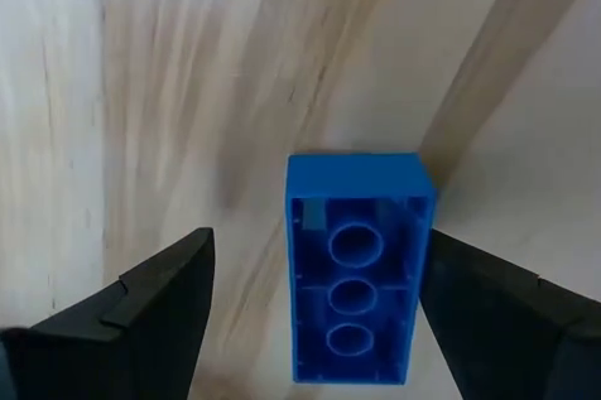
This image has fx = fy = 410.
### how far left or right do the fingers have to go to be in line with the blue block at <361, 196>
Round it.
Right by 0.01 meters.

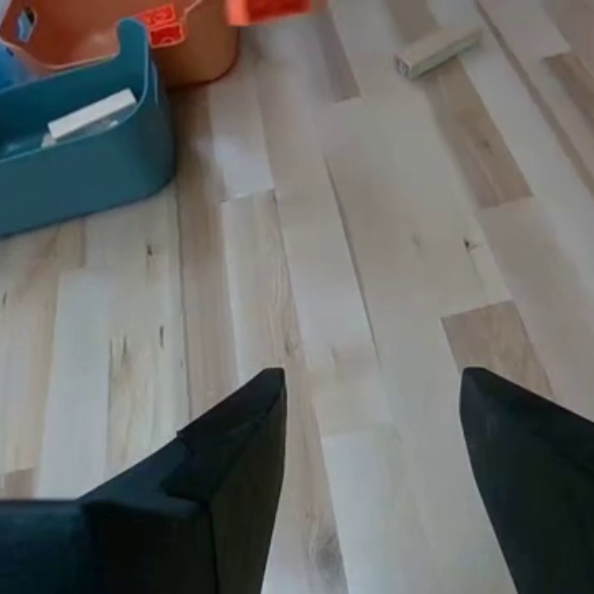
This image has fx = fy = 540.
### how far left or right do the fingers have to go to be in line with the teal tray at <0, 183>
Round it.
Left by 0.24 meters.

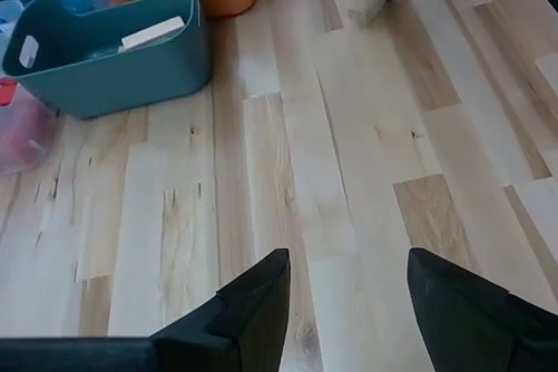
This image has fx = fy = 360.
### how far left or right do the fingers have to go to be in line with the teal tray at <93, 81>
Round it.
Left by 0.24 meters.

